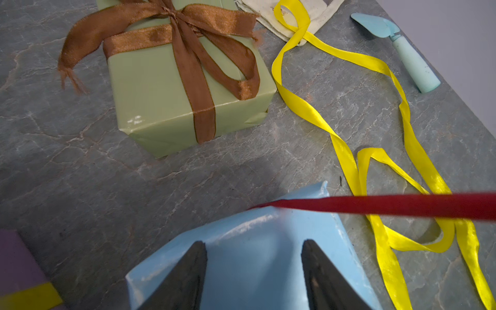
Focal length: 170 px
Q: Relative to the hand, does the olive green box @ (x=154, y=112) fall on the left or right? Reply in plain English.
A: Relative to my fingers, the olive green box @ (x=154, y=112) is on my left.
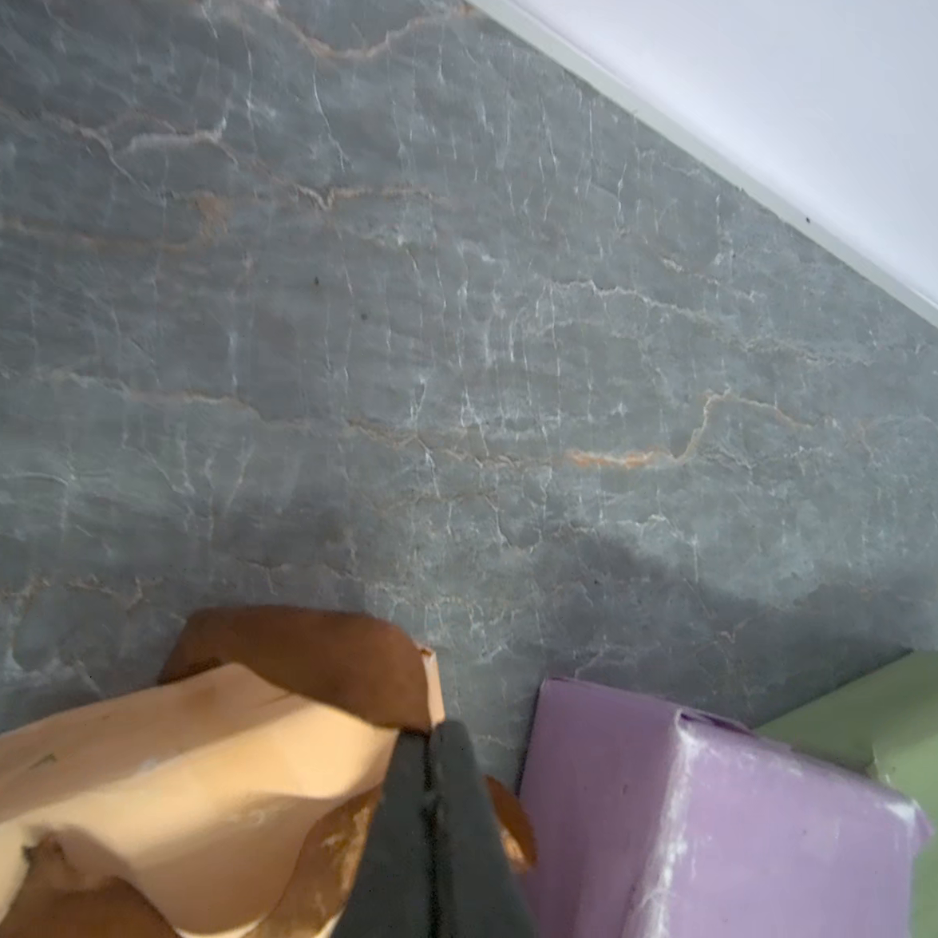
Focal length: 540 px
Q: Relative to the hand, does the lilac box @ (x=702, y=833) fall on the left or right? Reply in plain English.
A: Relative to my fingers, the lilac box @ (x=702, y=833) is on my right.
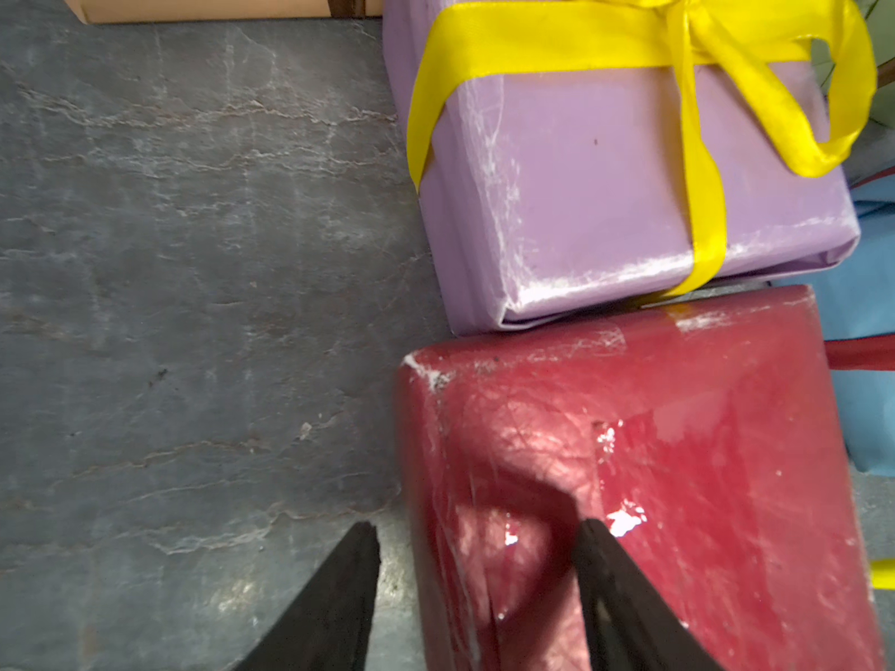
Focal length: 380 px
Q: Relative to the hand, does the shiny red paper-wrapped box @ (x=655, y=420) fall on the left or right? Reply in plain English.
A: Relative to my fingers, the shiny red paper-wrapped box @ (x=655, y=420) is on my right.
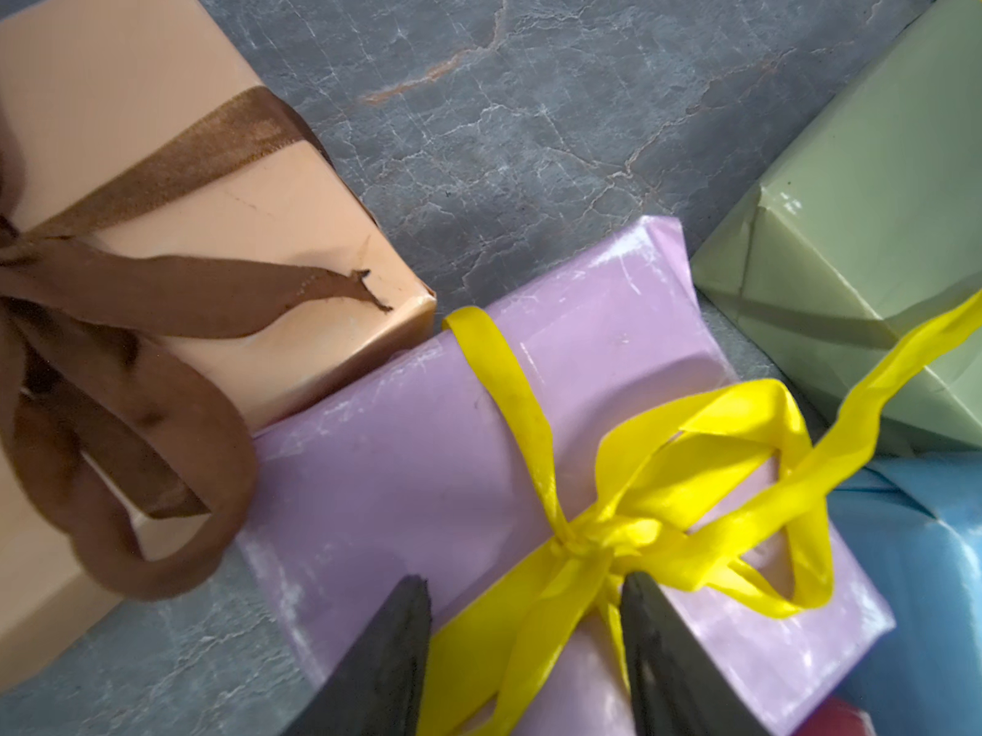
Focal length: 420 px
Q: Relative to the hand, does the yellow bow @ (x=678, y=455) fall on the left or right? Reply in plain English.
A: Relative to my fingers, the yellow bow @ (x=678, y=455) is on my right.
